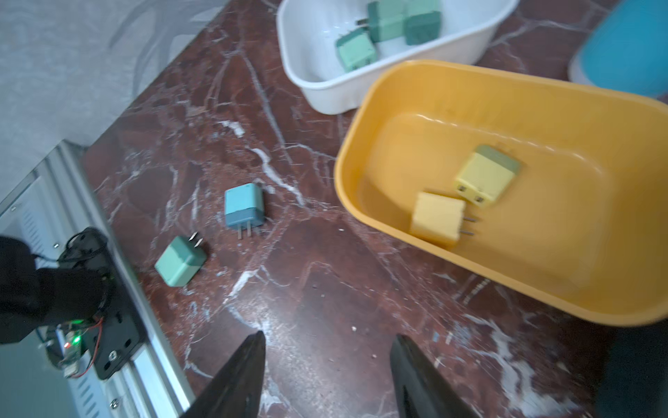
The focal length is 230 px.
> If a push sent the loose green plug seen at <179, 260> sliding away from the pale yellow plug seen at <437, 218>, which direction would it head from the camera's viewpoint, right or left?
left
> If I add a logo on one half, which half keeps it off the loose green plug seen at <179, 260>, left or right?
right
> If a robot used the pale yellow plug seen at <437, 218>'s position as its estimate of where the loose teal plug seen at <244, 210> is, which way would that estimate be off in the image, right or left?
right
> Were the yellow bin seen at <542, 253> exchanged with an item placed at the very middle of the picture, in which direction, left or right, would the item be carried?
right
